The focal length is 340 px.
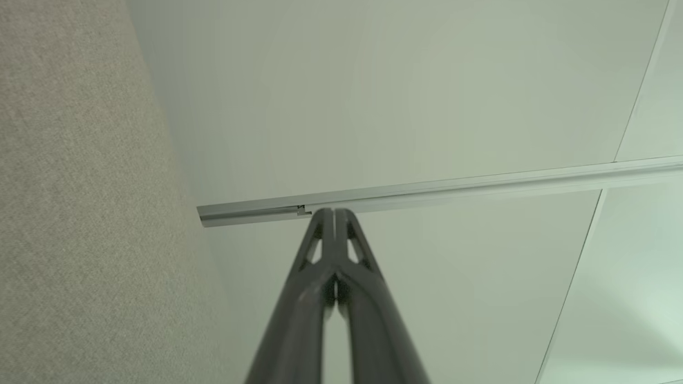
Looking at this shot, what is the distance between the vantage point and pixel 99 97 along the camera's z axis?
0.260 meters

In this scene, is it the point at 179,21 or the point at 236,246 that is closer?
the point at 179,21

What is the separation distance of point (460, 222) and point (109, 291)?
80.5cm

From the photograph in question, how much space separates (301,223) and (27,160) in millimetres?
669

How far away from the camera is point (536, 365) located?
3.893 feet

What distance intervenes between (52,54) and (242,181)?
555mm

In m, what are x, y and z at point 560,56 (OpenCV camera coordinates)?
(0.445, -0.274, 0.673)

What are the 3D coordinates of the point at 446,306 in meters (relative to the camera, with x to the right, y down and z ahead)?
(0.324, 0.352, 1.037)

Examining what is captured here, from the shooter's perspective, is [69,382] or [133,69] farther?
[133,69]

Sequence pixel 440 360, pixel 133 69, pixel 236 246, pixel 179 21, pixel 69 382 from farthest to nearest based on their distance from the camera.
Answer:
pixel 440 360 → pixel 236 246 → pixel 179 21 → pixel 133 69 → pixel 69 382

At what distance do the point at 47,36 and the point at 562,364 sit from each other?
157.0 centimetres

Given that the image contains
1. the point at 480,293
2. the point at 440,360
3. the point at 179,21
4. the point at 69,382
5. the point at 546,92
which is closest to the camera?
the point at 69,382

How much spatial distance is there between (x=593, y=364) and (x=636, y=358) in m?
0.192

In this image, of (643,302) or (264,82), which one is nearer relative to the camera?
(264,82)

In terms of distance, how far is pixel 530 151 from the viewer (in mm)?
780

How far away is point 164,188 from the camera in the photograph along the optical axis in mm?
354

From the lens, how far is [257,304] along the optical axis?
37.53 inches

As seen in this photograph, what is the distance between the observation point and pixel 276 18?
0.605 meters

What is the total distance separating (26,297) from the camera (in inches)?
6.72

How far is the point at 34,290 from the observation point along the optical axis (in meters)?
0.177

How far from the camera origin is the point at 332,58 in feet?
2.132

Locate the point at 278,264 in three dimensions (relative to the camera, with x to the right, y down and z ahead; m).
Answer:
(-0.165, 0.192, 0.893)

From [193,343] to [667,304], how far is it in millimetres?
1562
